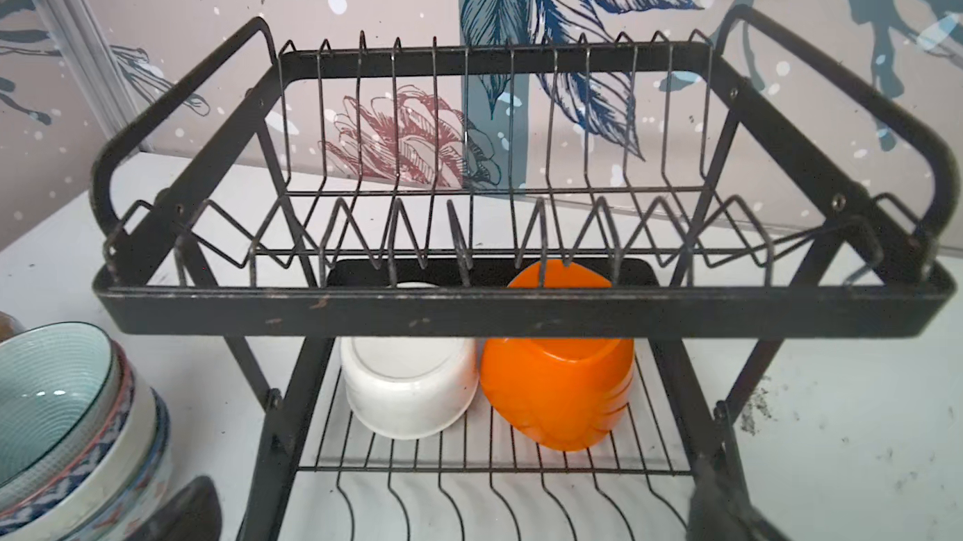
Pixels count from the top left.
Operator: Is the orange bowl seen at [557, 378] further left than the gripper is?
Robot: no
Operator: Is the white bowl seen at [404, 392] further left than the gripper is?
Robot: yes
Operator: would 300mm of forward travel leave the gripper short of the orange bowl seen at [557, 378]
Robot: no
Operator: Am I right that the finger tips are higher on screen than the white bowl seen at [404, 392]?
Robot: No.
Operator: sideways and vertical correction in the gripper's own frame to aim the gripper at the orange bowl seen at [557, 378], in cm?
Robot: You'd move 6.7cm right and 12.5cm down.
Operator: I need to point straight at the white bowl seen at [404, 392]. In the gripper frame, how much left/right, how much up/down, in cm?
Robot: Shift 3.1cm left and 14.2cm down.
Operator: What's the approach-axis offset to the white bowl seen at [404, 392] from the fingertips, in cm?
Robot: 17.2cm from the fingertips.
